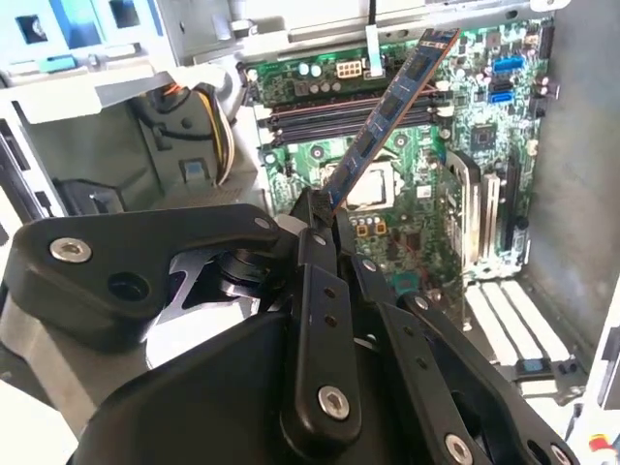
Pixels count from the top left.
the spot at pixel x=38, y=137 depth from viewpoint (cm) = 20.4
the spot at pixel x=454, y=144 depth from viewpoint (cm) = 34.2
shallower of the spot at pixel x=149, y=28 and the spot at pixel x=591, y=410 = spot at pixel x=149, y=28
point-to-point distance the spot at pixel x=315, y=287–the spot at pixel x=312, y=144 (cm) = 27.1
